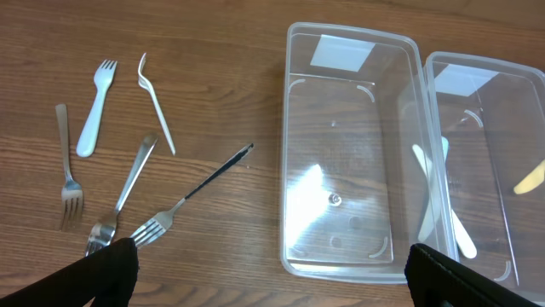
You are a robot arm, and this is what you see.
Compared with the fingertips, the thin white plastic fork at [145, 83] sits off to the side by 7.6in left.
For the fingers to line up with the metal fork at [103, 231], the hand should shift 8.2in left.
The thin white plastic fork at [145, 83] has a depth from the camera of 16.3in.
Seen from the camera, the metal fork at [103, 231] lies at a depth of 13.3in.
